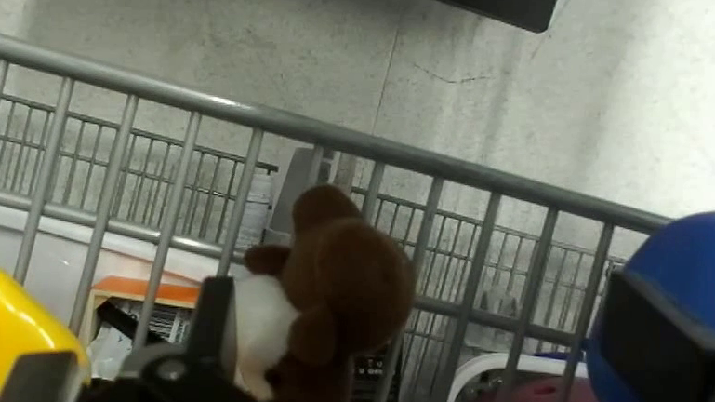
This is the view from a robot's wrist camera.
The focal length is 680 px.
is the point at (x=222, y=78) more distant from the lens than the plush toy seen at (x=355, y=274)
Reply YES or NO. YES
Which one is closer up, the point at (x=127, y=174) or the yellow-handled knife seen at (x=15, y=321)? Of the point at (x=127, y=174) and the yellow-handled knife seen at (x=15, y=321), nearest the camera position is the yellow-handled knife seen at (x=15, y=321).
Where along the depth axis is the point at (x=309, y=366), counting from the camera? In this image, the depth of the point at (x=309, y=366) is roughly 18 cm.
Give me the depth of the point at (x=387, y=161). The camera depth at the point at (x=387, y=161) is 22 cm.
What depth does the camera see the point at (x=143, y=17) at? From the lens, the point at (x=143, y=17) is about 92 cm away.
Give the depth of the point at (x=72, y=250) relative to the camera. The point at (x=72, y=250) is at a depth of 60 cm.
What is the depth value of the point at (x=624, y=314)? The point at (x=624, y=314) appears at a camera distance of 16 cm.
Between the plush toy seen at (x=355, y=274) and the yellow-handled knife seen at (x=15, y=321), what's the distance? The distance of the plush toy seen at (x=355, y=274) from the yellow-handled knife seen at (x=15, y=321) is about 10 cm.
